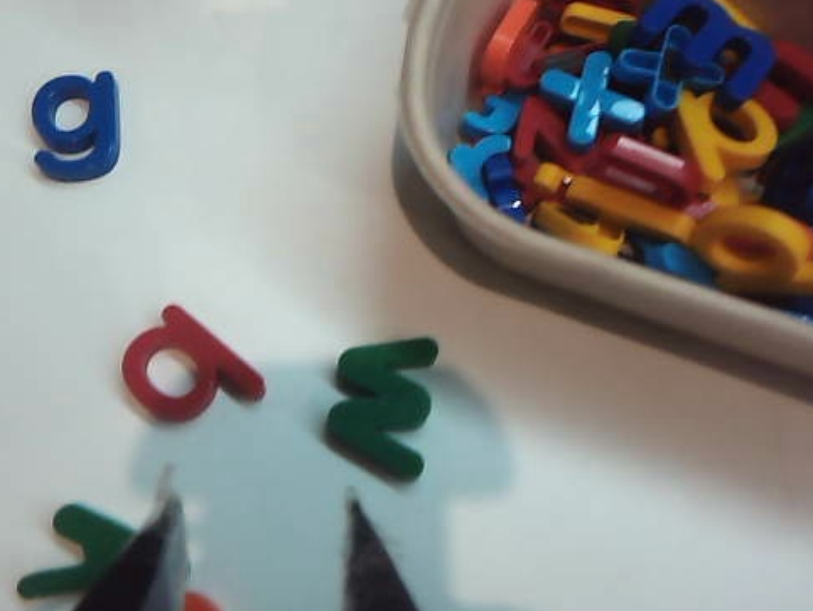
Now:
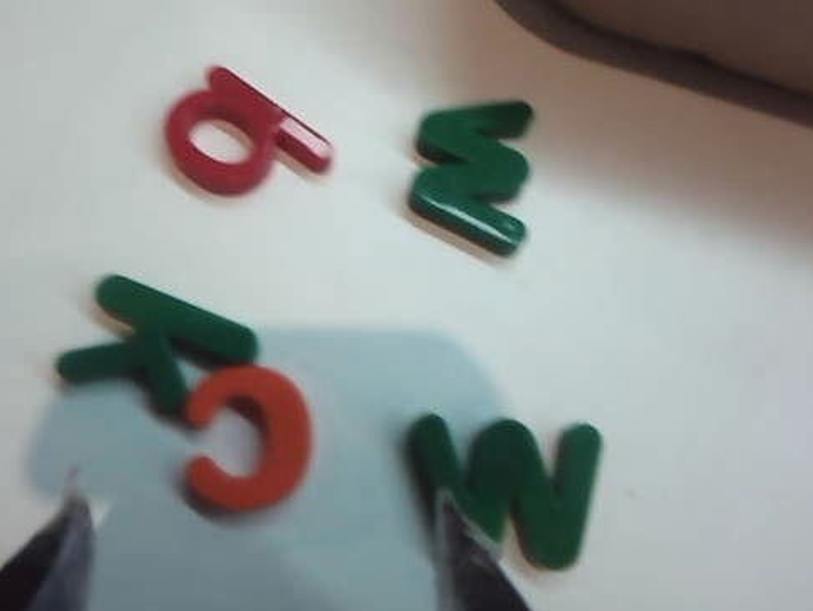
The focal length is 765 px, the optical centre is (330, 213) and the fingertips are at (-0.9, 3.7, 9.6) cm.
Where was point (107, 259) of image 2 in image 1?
[67, 486]
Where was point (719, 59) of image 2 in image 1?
[599, 299]
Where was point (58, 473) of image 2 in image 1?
out of view
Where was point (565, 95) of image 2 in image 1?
[469, 323]
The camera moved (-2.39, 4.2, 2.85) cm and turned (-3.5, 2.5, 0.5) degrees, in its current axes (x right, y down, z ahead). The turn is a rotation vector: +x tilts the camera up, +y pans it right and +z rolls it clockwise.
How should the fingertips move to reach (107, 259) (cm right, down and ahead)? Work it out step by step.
In image 1: (67, 486)
Lens distortion: small
With the camera's turn undone = (67, 486) rotated by (3.5, -2.5, -0.5) degrees = (37, 441)
Disparity in y = 441 - 259 = 182 px
Pixels from centre = 441 - 213 = 228 px
Depth = (focal length × move down - pixels from centre × move ahead) / disparity = (765 × 4.2 - 228 × 2.85) / 182 = (3213 - 649.8) / 182 = 2563.2 / 182 = 14.1 cm
Right of the camera = (x - centre x) × depth / focal length = (107 - 330) × 14.1 / 765 = -4.1 cm
Down from the camera = (y - centre y) × depth / focal length = (259 - 213) × 14.1 / 765 = 0.8 cm
Offset = (right, down, depth) - fingertips = (-4.1, 0.8, 14.1) - (-0.9, 3.7, 9.6) = (-3.2, -2.9, 4.5) cm
Would the fingertips close on that exact spot? no
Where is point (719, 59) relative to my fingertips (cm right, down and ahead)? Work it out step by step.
In image 1: (599, 299)
Lens distortion: small
With the camera's turn undone = (599, 299) rotated by (3.5, -2.5, -0.5) degrees = (561, 249)
Disparity in y = 249 - 59 = 190 px
Pixels from centre = 249 - 213 = 36 px
Depth = (focal length × move down - pixels from centre × move ahead) / disparity = (765 × 4.2 - 36 × 2.85) / 190 = (3213 - 102.6) / 190 = 3110.4 / 190 = 16.4 cm
Right of the camera = (x - centre x) × depth / focal length = (719 - 330) × 16.4 / 765 = 8.3 cm
Down from the camera = (y - centre y) × depth / focal length = (59 - 213) × 16.4 / 765 = -3.3 cm
Offset = (right, down, depth) - fingertips = (8.3, -3.3, 16.4) - (-0.9, 3.7, 9.6) = (9.2, -7.0, 6.8) cm
Would the fingertips close on that exact spot? no
